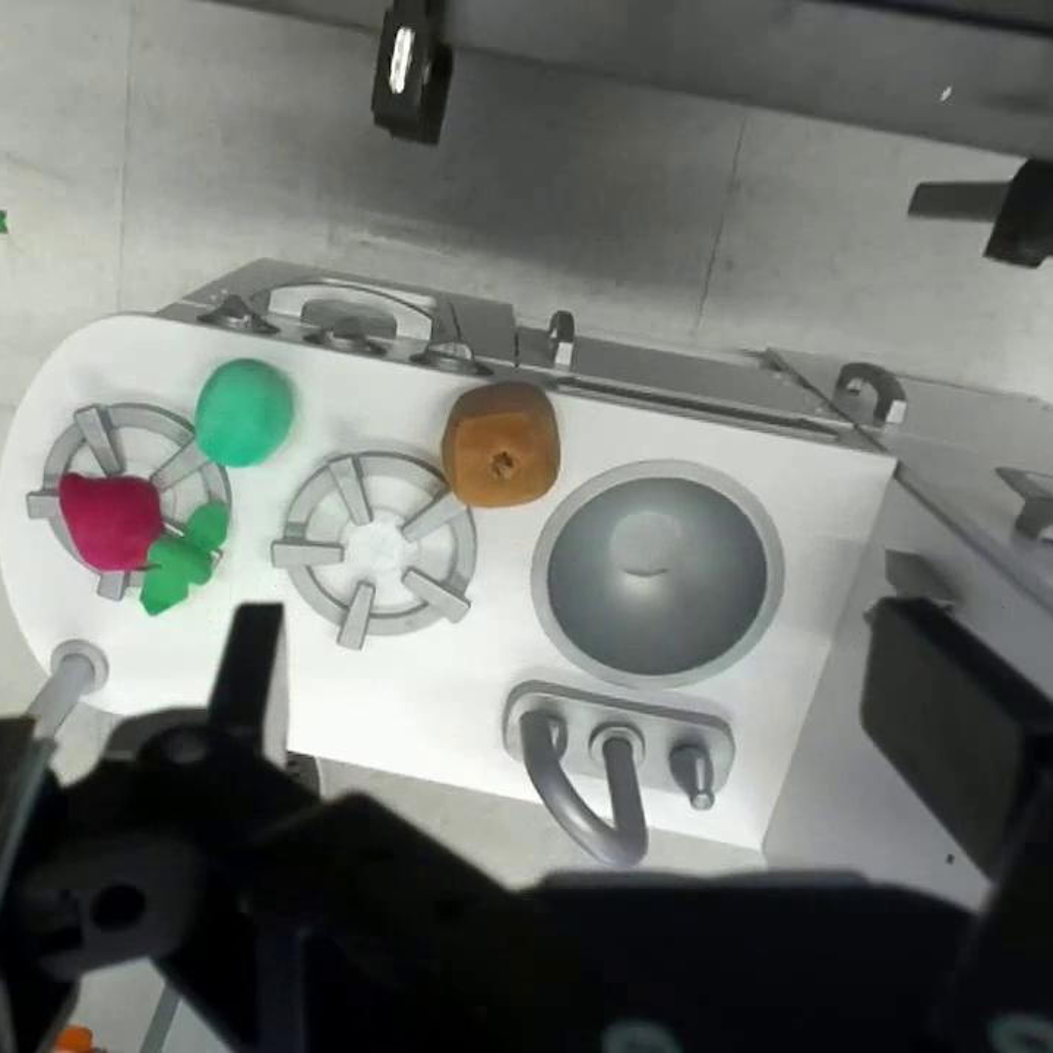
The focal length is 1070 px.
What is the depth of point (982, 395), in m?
1.011
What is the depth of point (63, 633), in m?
0.795
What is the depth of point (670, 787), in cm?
78.0
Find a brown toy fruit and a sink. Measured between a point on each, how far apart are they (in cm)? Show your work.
Brown toy fruit: pixel (499, 448), depth ≈ 64.6 cm
Sink: pixel (660, 620), depth ≈ 73.5 cm
Difference in the image plane ≈ 16.3 cm
Depth difference = 73.5 - 64.6 = 8.9 cm
Straight-line distance = √(difference in the image plane² + depth difference²) = √(16.3² + 8.9²) = 18.6 cm
